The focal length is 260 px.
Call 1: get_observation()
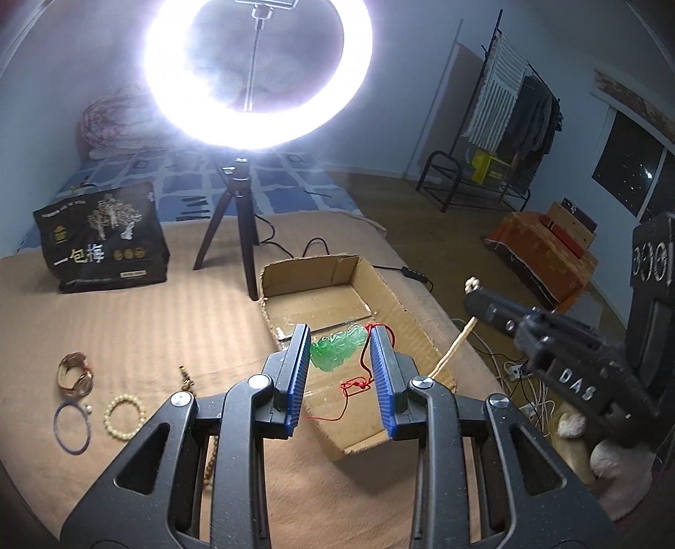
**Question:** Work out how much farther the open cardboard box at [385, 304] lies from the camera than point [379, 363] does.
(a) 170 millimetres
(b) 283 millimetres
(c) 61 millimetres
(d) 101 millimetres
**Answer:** (b)

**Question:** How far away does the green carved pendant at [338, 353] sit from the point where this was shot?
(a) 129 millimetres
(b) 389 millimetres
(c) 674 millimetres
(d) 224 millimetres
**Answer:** (a)

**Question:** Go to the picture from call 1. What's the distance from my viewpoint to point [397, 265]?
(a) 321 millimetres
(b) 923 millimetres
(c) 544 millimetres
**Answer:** (c)

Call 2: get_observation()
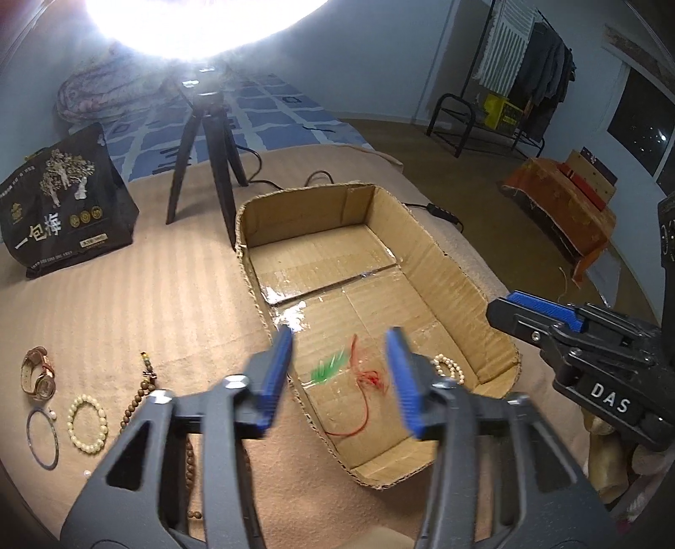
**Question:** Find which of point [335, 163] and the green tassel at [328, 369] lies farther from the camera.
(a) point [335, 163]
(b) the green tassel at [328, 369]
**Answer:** (a)

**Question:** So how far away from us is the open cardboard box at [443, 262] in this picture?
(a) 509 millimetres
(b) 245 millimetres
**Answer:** (b)

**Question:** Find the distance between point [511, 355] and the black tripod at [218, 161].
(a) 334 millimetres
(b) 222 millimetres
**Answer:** (a)

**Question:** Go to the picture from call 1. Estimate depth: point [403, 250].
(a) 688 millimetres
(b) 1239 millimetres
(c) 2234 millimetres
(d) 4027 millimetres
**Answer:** (b)

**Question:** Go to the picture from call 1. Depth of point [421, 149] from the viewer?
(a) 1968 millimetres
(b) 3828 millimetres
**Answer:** (a)

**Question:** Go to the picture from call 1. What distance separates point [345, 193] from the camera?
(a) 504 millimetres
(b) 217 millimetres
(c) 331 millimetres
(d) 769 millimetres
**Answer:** (d)

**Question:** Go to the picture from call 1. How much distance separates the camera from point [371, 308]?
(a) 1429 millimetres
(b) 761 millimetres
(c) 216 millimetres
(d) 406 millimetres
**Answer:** (d)

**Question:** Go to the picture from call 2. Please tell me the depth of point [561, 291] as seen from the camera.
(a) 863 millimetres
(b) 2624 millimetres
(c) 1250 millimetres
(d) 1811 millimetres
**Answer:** (a)

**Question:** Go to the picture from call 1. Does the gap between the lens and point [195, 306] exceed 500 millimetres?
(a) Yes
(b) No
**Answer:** (b)

